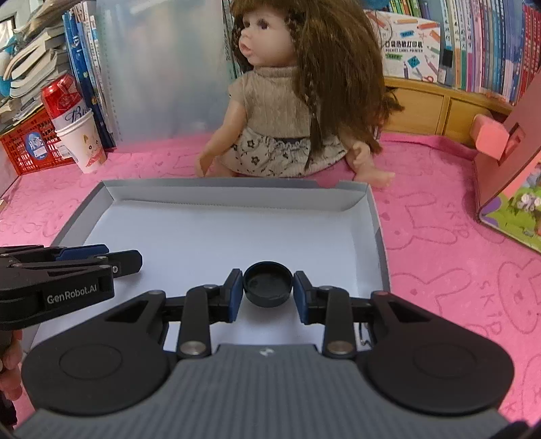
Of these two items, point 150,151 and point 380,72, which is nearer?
point 380,72

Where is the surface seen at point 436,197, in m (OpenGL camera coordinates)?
(0.190, 0.020, -0.237)

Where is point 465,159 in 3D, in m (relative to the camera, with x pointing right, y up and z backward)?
(0.295, 0.082, -0.282)

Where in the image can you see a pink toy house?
(507, 161)

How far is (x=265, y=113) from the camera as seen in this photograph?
257 millimetres

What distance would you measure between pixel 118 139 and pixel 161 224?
250mm

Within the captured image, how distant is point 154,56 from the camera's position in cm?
30.1

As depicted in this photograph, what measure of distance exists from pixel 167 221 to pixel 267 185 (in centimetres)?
10.8

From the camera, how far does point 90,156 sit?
34.6 centimetres

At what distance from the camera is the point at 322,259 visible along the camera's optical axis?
0.196 meters

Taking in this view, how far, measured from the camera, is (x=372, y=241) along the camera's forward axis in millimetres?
178

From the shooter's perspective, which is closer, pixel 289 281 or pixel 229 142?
pixel 289 281

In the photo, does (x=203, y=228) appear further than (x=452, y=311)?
Yes

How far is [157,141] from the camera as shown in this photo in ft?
1.212

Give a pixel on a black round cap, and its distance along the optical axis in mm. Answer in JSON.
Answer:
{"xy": [267, 285], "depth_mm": 160}

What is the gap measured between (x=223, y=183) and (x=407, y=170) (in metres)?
0.220

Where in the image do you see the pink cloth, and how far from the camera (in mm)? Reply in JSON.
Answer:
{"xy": [456, 252], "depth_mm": 185}

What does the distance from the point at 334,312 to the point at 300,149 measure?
23.0 centimetres

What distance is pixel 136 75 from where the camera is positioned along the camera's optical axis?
0.320 meters

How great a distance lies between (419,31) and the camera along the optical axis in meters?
0.225
